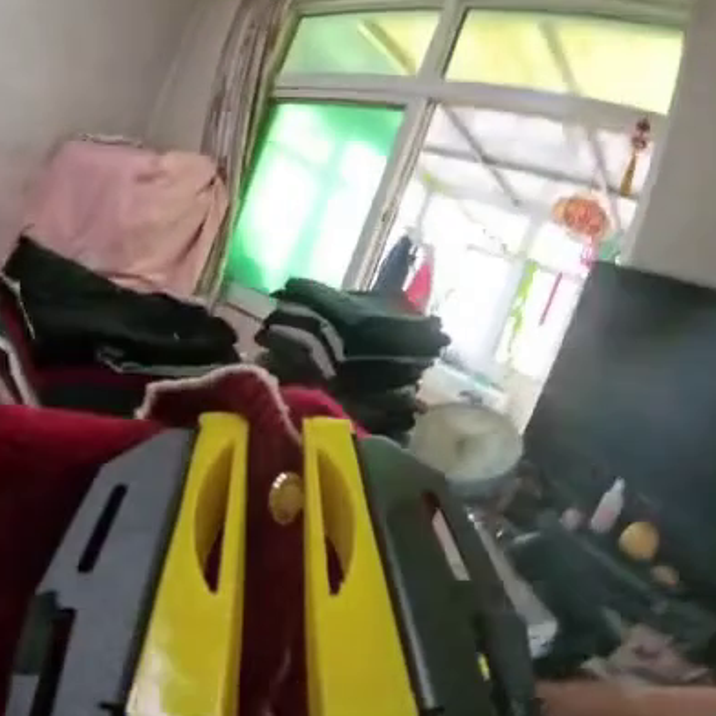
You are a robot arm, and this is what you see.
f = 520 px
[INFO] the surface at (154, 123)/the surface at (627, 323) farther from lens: The surface at (154, 123)
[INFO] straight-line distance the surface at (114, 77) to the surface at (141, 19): 0.4 m
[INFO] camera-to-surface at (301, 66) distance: 2.5 m
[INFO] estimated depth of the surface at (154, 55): 2.7 m
